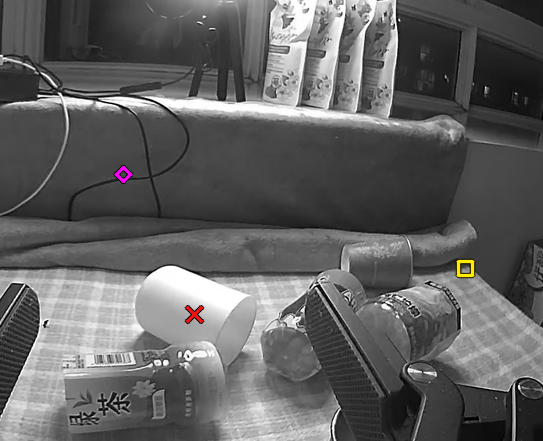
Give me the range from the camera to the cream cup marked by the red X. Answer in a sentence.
It's about 34.3 cm away.
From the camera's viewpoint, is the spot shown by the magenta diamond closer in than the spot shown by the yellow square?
Yes.
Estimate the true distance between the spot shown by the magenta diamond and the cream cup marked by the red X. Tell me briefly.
Roughly 23.3 cm in a straight line.
